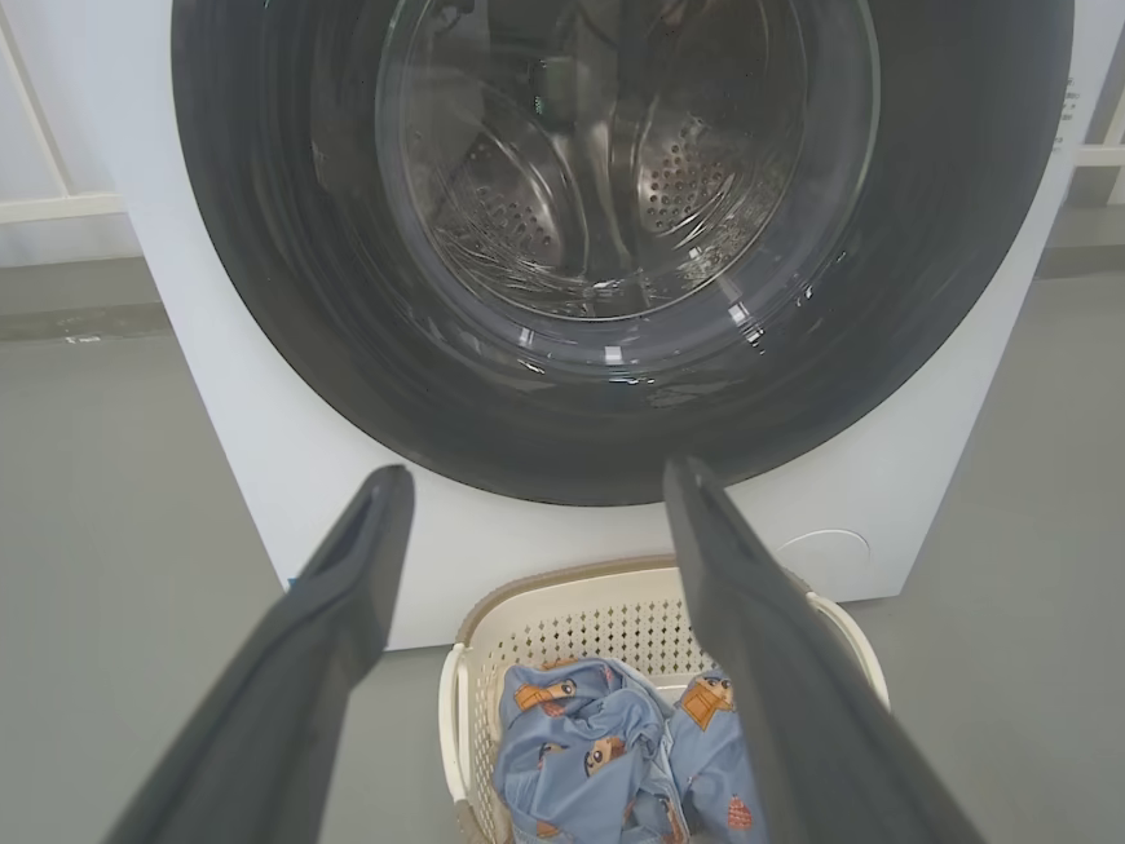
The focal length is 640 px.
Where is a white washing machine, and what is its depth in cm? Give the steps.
Position in the image: (589, 180)
Opposite edges: (157, 280), (1028, 280)
Apparent span = 1028 - 157 = 871 px
True span ≈ 57.5 cm
Distance from the camera = focal length × true span / apparent span = 640 × 57.5 / 871 = 42.3 cm
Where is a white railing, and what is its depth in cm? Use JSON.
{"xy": [66, 206], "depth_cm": 100.2}
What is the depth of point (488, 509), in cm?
50.4
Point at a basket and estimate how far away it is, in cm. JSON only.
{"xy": [594, 609], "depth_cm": 54.0}
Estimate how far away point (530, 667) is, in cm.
54.0
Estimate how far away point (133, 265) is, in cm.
112.8
